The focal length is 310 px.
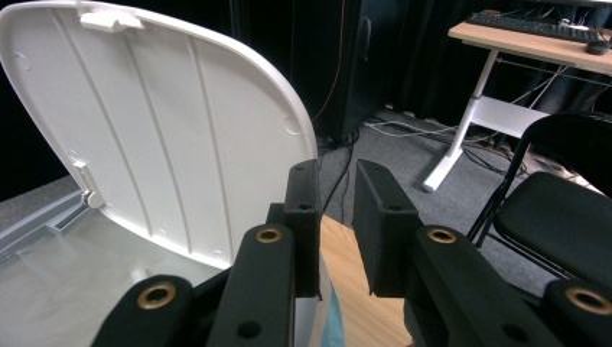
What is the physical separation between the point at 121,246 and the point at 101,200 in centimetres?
5.7

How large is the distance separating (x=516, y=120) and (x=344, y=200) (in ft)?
3.070

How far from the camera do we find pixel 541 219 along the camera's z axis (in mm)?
831

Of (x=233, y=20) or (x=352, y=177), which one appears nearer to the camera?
(x=233, y=20)

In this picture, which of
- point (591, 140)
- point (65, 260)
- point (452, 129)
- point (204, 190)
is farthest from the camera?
point (452, 129)

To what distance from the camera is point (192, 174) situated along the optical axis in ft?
0.538

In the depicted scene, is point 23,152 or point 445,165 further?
point 445,165

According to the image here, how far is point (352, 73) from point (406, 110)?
84.5cm

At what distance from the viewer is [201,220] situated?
7.37 inches

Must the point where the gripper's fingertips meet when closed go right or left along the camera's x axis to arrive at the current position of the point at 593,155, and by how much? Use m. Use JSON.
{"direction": "right", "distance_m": 0.551}

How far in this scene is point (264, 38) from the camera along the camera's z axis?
1462mm

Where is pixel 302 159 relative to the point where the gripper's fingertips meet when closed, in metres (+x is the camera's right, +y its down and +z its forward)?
(-0.010, -0.014, 0.016)

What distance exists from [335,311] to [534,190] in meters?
0.955

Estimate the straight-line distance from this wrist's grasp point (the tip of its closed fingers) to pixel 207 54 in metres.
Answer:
0.068

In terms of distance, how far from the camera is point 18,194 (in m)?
1.198

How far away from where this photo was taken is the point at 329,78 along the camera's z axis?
151.4 cm

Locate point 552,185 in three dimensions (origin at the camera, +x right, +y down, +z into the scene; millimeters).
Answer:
(752, 35, 944)

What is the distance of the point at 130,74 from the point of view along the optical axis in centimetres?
13.5

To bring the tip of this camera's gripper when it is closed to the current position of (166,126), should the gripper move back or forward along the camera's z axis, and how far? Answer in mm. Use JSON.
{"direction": "forward", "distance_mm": 37}

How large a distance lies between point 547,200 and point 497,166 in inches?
37.23

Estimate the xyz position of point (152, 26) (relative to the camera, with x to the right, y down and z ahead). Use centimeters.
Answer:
(-5.6, -5.4, 11.4)

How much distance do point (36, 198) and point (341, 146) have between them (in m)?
1.451

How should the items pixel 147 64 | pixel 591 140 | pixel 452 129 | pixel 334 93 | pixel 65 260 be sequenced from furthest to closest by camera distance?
pixel 452 129 → pixel 334 93 → pixel 591 140 → pixel 65 260 → pixel 147 64

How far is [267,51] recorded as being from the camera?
1.497 meters

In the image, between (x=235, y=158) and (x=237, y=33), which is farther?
(x=237, y=33)

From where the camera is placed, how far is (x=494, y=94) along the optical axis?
1670 millimetres

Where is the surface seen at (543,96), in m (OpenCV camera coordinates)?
(1.219, -0.398, 1.586)
